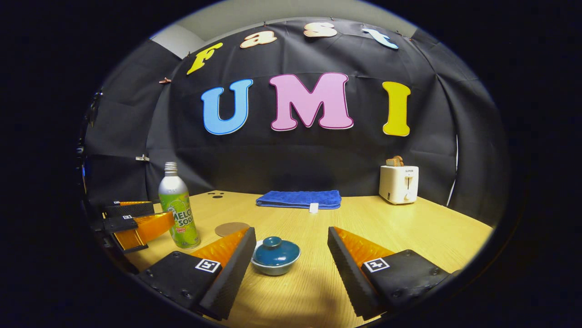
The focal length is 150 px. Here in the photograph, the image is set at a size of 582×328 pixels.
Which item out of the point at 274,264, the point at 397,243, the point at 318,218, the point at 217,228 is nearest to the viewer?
the point at 274,264

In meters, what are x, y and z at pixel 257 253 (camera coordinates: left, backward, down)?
(0.050, -0.173, 0.138)

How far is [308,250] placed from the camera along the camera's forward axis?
0.834 feet

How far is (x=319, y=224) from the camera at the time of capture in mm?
392

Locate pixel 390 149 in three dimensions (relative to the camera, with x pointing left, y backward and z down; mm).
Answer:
(-493, -604, -106)

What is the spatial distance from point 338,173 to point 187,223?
0.666 metres

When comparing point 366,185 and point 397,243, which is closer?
point 397,243

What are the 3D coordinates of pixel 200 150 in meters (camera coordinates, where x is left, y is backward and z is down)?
(0.606, -0.826, -0.133)

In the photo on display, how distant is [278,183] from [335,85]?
2.107ft

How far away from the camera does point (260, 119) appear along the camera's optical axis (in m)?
0.707

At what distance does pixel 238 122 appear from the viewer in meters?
0.728

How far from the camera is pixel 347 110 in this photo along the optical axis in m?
0.598

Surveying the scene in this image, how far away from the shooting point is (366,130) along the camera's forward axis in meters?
0.608

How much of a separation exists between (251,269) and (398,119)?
823 mm

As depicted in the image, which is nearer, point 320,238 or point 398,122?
point 320,238

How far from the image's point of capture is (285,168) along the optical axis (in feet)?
2.460

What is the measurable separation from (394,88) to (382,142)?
1.096 ft

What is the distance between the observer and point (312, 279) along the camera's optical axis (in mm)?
163

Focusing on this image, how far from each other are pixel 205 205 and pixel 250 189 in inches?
12.22

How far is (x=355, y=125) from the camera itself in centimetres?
61.3

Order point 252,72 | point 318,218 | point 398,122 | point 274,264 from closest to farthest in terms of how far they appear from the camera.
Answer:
point 274,264
point 318,218
point 398,122
point 252,72

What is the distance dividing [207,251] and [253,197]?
67.9 cm

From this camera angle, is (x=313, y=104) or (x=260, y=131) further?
(x=260, y=131)
